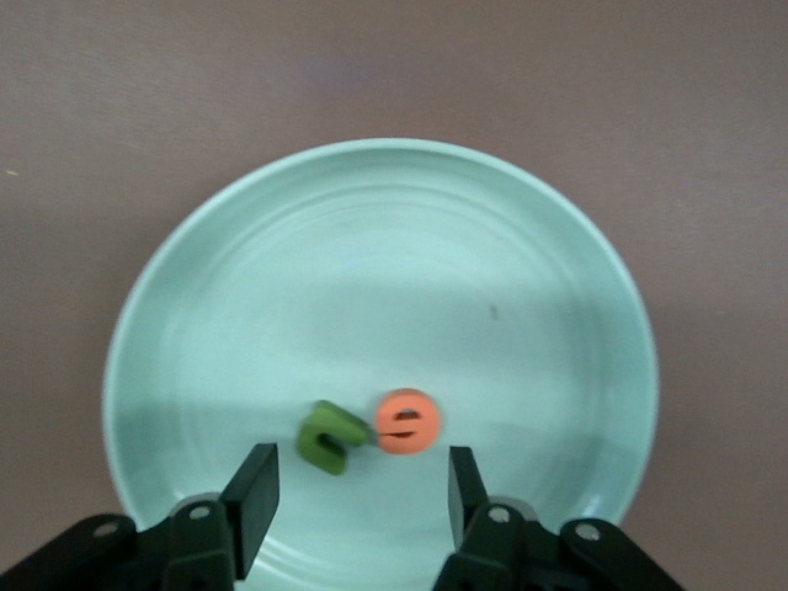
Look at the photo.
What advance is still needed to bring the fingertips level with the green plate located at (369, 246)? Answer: roughly 0.025 m
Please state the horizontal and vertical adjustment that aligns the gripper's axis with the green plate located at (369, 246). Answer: right 0.001 m, up 0.076 m
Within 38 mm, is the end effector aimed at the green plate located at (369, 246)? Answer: no
